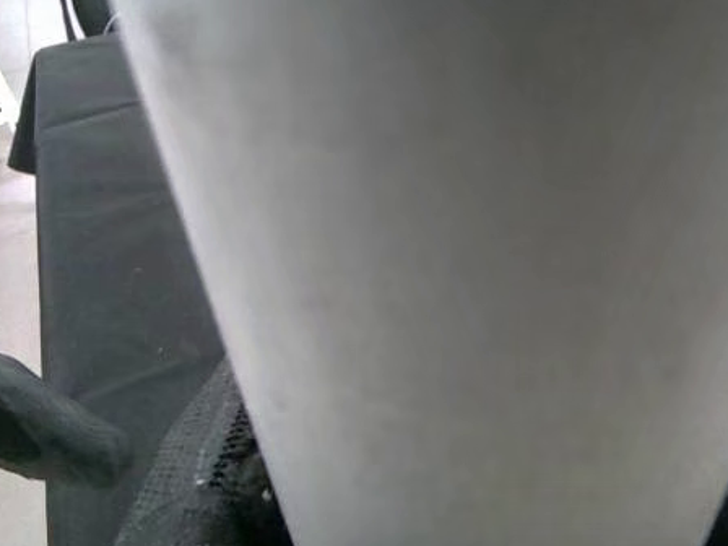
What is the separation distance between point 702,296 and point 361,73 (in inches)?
1.11

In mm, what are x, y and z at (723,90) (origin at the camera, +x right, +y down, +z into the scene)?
(21, -11, 36)

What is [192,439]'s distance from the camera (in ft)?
0.22

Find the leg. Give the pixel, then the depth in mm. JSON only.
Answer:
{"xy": [470, 247], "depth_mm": 43}

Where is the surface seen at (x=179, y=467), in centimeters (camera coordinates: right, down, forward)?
(-1.7, 1.8, 6.5)

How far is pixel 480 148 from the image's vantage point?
3.9 cm

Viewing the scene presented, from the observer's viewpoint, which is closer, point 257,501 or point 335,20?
point 335,20

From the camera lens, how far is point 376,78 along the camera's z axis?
0.04 metres

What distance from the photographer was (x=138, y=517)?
6.3 cm

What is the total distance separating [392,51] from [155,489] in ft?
0.16

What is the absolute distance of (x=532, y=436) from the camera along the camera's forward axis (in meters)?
0.05

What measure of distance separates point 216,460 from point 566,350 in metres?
0.04

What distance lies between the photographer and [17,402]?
0.17 m

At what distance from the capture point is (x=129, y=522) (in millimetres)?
64

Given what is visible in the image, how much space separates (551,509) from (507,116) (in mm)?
35

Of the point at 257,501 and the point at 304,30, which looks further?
the point at 257,501

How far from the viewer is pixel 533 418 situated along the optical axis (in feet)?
0.17
